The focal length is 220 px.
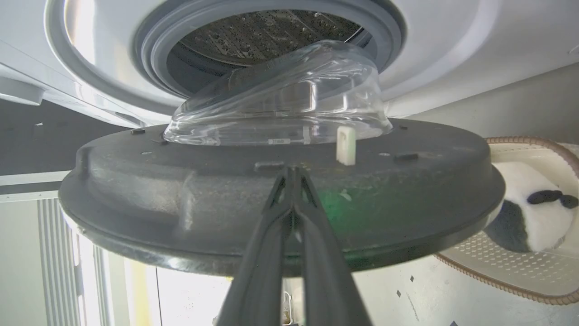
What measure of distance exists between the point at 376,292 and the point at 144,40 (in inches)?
45.64

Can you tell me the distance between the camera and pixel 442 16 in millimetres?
197

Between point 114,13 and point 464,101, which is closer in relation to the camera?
point 114,13

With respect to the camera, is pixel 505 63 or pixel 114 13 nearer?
pixel 114 13

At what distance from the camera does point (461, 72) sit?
317mm

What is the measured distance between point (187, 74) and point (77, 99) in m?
0.156

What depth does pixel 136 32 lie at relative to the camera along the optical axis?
18.4 centimetres

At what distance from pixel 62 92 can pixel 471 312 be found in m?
0.942

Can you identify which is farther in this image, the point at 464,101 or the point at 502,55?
the point at 464,101

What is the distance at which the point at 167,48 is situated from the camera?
20.6 cm

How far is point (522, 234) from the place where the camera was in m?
0.338

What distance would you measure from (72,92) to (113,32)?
0.163 m

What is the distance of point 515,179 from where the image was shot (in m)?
0.356

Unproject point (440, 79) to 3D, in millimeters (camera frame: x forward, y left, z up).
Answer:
(350, -244, 129)

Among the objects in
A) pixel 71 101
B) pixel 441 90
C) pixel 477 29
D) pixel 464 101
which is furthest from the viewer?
pixel 464 101

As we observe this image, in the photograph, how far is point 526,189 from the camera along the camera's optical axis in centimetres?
33.4

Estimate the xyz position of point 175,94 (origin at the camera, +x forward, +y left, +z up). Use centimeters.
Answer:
(34.2, 17.5, 10.3)

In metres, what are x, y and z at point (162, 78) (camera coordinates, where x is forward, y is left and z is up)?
(0.270, 0.156, 0.102)

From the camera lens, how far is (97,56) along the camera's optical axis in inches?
8.29

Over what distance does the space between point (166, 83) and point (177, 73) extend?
2.0cm

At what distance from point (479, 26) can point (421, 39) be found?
5.2 cm

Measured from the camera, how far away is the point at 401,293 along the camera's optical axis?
31.99 inches

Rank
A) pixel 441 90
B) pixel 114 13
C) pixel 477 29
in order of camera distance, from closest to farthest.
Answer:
pixel 114 13, pixel 477 29, pixel 441 90
